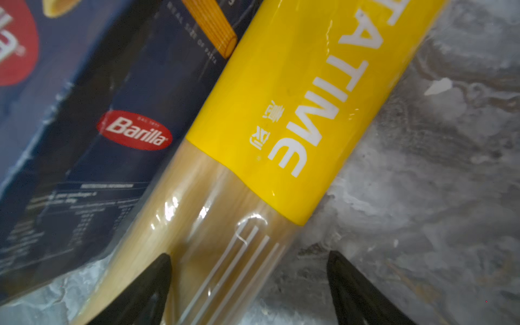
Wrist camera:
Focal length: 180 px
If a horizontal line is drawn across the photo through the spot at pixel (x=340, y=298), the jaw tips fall above it.
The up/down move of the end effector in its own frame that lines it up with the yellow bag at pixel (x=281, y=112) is 0.070 m up.
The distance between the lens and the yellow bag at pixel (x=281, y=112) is 0.075 m.
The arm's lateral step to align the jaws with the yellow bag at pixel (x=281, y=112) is 0.015 m right.
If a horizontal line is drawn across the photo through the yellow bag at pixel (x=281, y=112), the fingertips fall below it.
